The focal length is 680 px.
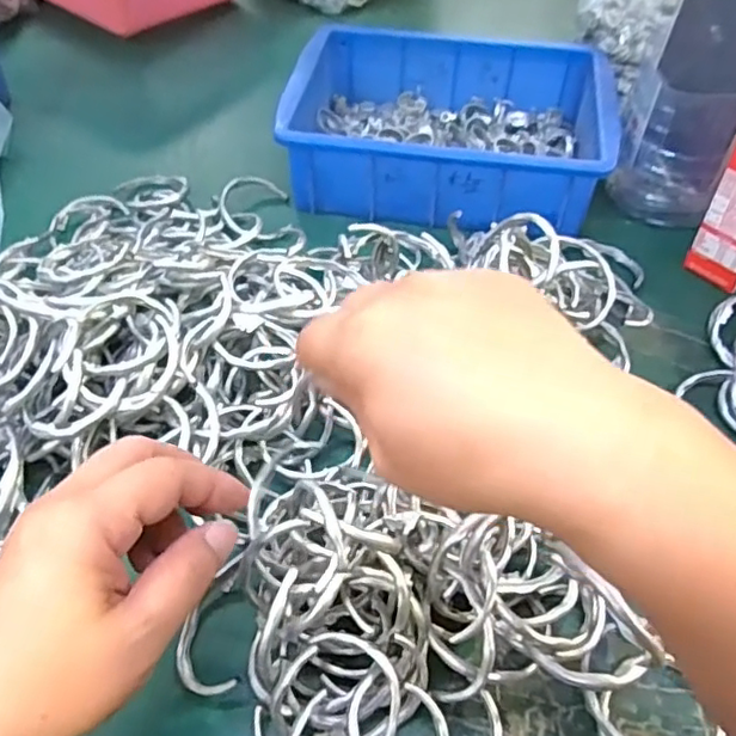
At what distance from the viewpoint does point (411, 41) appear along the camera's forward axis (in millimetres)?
572

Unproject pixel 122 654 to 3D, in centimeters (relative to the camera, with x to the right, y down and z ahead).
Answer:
(-7.9, 9.2, 21.8)

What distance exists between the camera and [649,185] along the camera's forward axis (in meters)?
0.528

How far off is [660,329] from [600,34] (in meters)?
0.268

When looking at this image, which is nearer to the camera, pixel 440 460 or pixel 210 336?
pixel 440 460

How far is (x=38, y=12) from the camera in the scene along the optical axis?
2.464 ft

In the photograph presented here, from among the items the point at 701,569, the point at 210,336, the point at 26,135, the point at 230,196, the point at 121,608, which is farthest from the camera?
the point at 26,135

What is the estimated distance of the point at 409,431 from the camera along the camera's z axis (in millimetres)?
193

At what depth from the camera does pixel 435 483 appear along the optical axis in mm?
194

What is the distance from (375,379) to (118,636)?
119 mm

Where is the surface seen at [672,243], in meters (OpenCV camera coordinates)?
(0.228, -0.094, 0.511)

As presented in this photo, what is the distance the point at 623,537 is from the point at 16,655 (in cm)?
18.1

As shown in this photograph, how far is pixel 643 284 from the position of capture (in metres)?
0.475

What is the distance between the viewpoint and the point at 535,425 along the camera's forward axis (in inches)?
7.09

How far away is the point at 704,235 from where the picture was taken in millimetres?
470

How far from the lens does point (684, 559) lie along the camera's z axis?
0.557 ft

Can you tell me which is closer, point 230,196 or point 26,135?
point 230,196

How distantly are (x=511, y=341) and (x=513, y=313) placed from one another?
0.014 m

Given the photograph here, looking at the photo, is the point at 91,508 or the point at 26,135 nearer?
the point at 91,508

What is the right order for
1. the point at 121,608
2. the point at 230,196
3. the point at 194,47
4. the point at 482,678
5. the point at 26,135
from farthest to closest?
1. the point at 194,47
2. the point at 26,135
3. the point at 230,196
4. the point at 482,678
5. the point at 121,608

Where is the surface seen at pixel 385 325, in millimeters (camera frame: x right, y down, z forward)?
(5, -12, 195)

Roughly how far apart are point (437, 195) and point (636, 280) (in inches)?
6.03

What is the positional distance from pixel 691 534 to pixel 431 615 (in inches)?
6.74
